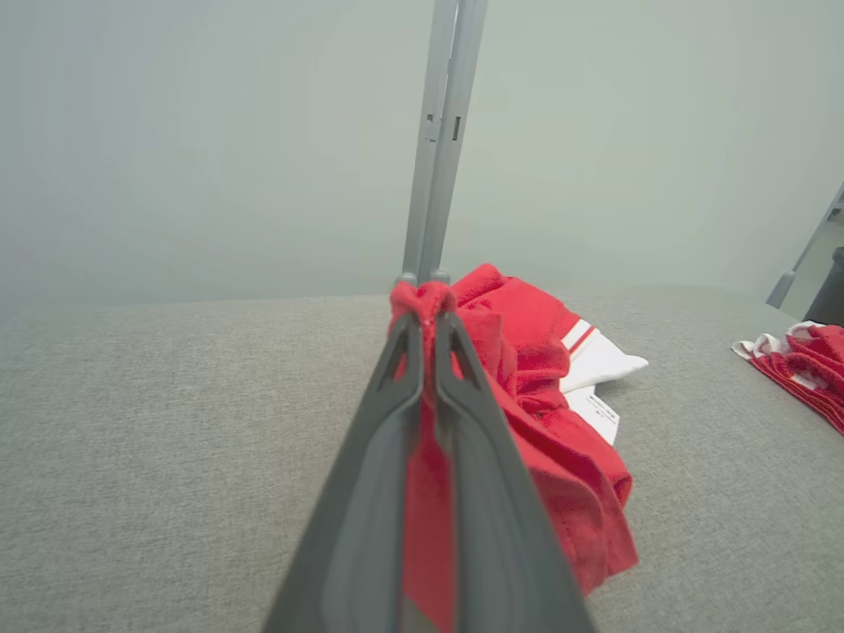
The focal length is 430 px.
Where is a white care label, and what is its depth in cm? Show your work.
Location: (588, 401)
Opposite edges: (574, 390), (615, 431)
Apparent size = √((615 - 574)² + (431 - 390)²) = 58 px
Real size ≈ 3.8 cm
Distance = focal length · real size / apparent size = 430 · 3.8 / 58 = 28.2 cm
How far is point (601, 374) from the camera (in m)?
0.313
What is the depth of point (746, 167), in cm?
85.4
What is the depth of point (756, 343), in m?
0.401
